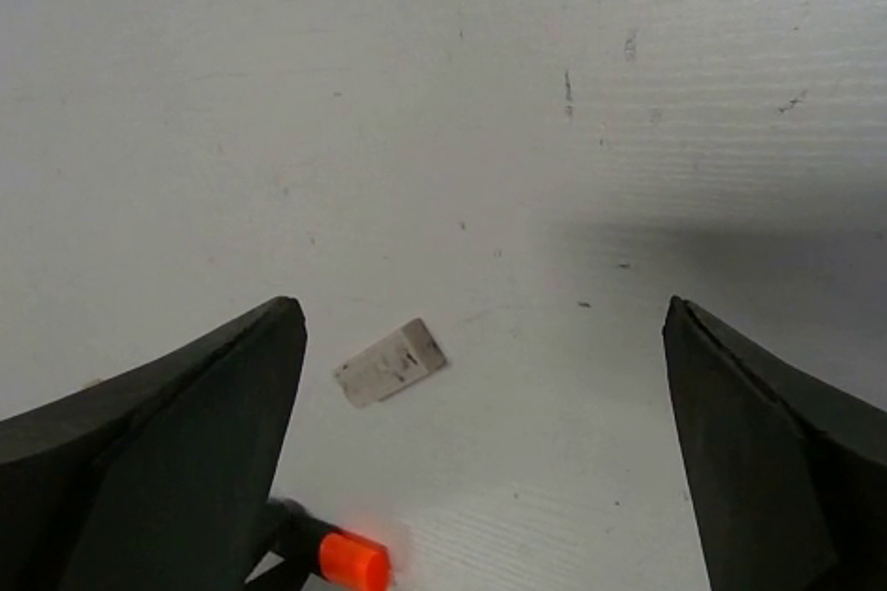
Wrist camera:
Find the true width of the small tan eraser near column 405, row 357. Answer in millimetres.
21 mm
